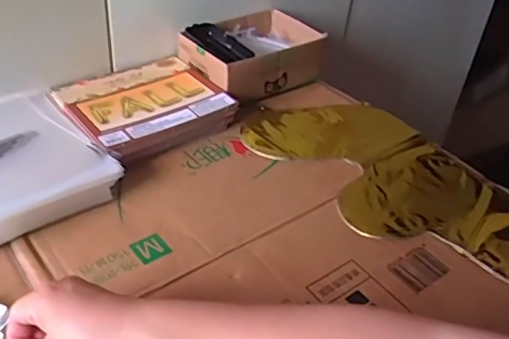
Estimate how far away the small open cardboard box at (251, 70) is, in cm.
82.8
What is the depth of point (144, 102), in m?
0.722
